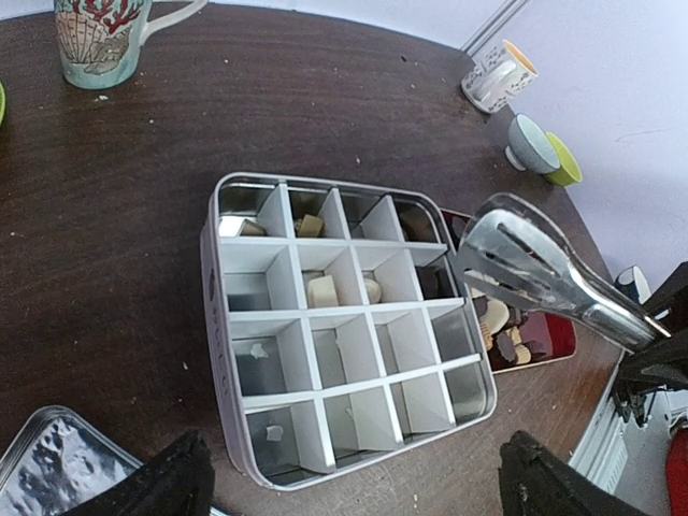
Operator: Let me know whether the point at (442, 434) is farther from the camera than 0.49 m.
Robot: No.
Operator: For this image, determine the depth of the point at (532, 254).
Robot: 0.155 m.
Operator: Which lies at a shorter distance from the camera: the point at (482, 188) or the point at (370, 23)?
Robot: The point at (482, 188).
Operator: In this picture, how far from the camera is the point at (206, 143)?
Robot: 0.273 m.
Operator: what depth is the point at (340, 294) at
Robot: 0.243 m.
